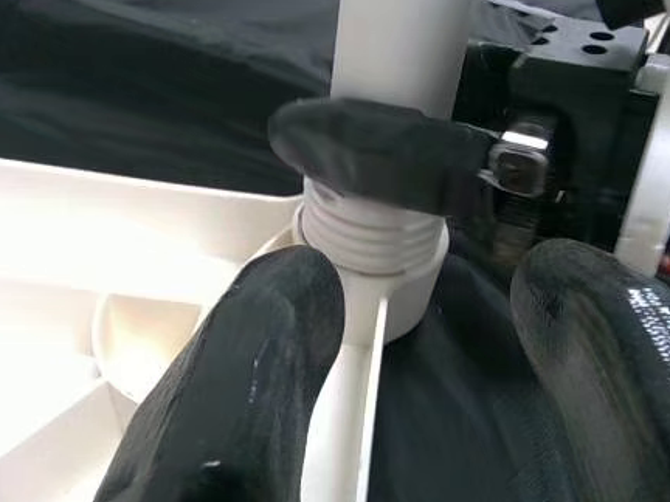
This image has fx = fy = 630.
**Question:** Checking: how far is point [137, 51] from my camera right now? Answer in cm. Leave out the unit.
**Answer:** 31

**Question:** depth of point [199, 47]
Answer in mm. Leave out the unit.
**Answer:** 313

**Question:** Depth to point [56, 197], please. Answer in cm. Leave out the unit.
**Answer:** 22

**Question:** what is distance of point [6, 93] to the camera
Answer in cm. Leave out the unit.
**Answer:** 31

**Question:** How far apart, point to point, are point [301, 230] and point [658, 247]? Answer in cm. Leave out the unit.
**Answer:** 11

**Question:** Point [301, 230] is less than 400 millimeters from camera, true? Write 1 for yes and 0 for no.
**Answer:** 1

